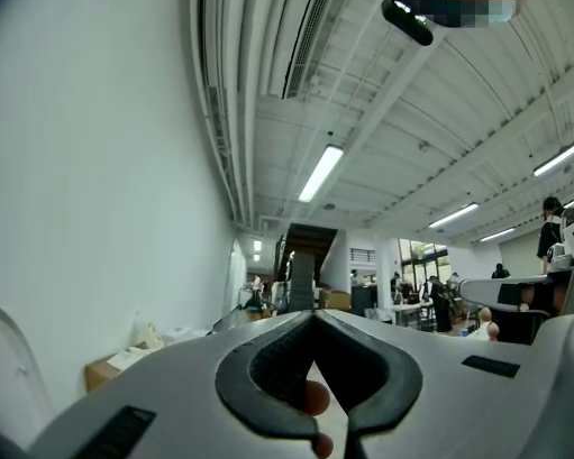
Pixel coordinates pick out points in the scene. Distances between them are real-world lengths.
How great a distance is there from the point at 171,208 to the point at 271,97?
53.45 inches

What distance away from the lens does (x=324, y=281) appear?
4172 millimetres

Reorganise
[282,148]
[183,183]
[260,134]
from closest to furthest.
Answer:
1. [183,183]
2. [260,134]
3. [282,148]

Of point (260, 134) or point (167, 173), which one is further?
point (260, 134)

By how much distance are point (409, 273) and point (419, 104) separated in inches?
152.10

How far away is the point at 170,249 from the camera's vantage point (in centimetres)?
129.2

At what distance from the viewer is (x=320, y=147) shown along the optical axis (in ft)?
6.350

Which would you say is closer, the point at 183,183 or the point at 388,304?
the point at 183,183

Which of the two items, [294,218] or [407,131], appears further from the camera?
[294,218]

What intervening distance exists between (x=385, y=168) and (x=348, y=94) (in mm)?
1249

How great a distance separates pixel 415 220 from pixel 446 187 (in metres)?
1.297

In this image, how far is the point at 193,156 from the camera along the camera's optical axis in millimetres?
1474

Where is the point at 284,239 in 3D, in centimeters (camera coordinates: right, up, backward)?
(-5.3, -22.9, -382.8)

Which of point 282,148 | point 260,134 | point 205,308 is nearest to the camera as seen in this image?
point 260,134

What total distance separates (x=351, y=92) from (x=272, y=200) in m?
2.264

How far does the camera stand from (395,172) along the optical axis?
82.93 inches

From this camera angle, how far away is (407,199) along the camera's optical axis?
2602 mm

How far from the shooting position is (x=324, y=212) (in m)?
3.419

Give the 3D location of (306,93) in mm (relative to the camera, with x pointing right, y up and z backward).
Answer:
(147, 1291, -1337)

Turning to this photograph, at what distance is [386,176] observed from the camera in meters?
2.243

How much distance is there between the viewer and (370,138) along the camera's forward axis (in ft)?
5.546

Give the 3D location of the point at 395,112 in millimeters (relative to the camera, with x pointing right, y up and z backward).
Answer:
(1083, 1214, -1304)

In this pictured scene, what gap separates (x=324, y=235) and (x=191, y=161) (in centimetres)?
304.8
